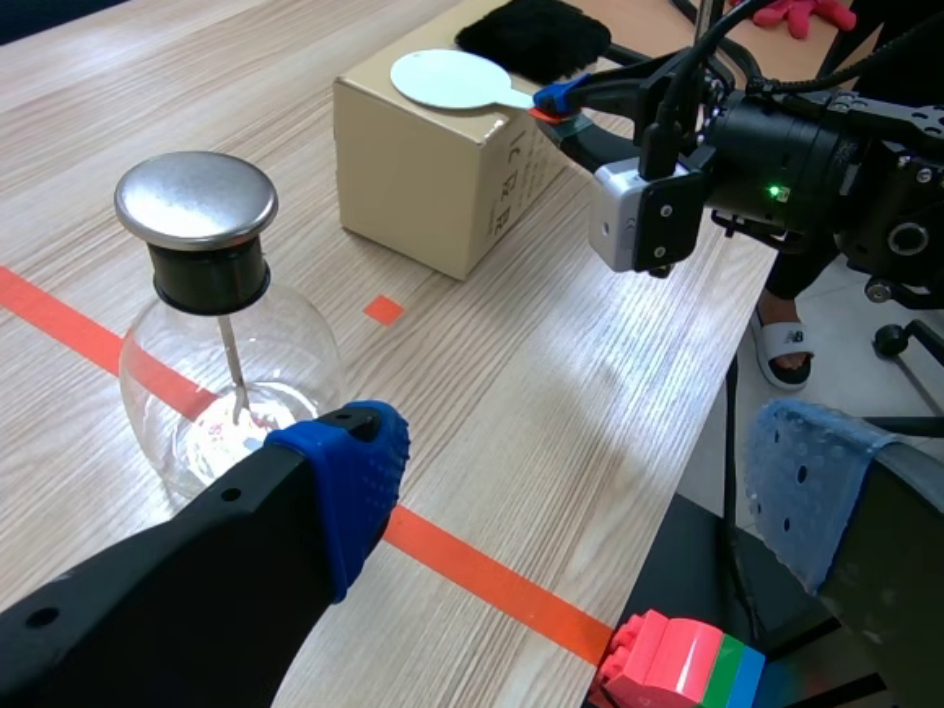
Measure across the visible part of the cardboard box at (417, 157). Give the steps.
Physical span ≈ 12.7 cm
Edge pixels: (339, 188), (527, 115)
Span in pixels = √((527 − 339)² + (188 − 115)²) = 202 px
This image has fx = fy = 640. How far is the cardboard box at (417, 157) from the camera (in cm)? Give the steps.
Depth = focal length × physical span ÷ span in pixels = 640 × 12.7 ÷ 202 = 40.2 cm
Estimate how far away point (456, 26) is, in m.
0.407
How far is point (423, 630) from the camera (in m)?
0.290
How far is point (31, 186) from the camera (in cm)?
40.3
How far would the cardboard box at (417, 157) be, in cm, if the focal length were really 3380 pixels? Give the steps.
Depth = focal length × physical span ÷ span in pixels = 3380 × 12.7 ÷ 202 = 212.5 cm
